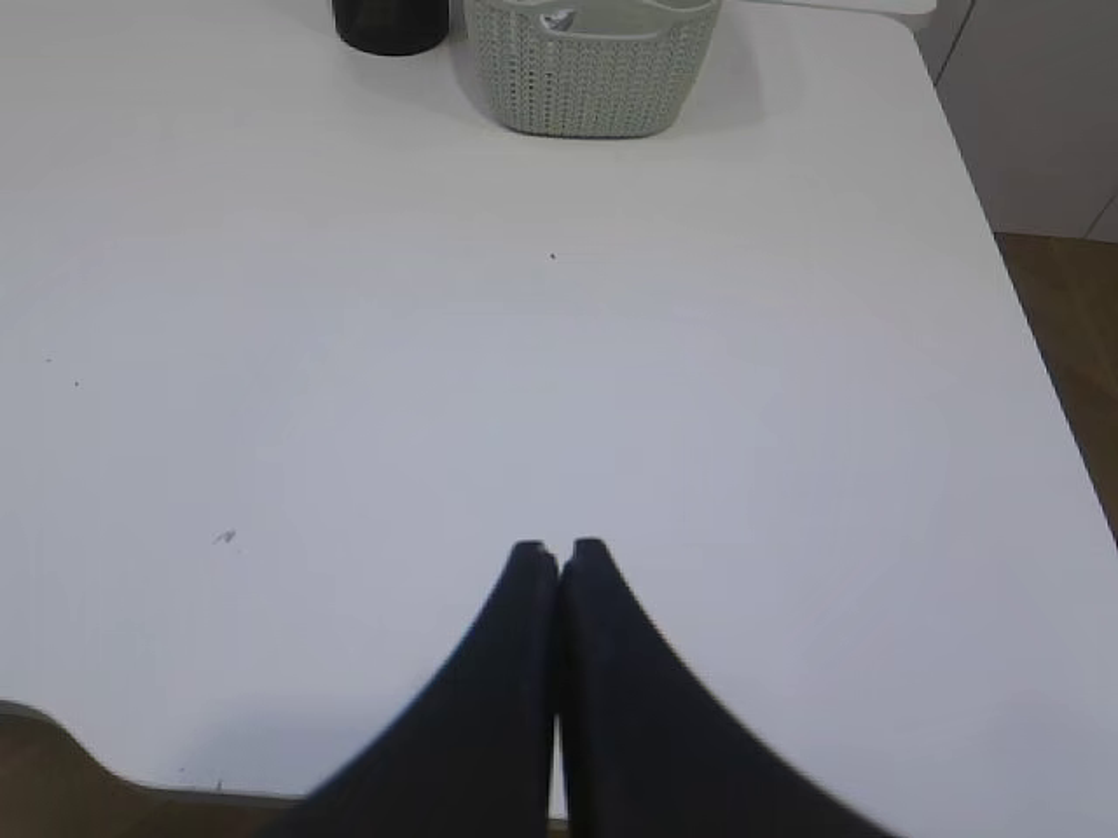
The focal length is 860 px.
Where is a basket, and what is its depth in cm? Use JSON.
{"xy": [587, 72], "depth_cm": 49.6}
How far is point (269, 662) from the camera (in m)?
0.327
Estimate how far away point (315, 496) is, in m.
0.373
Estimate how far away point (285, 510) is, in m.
0.367
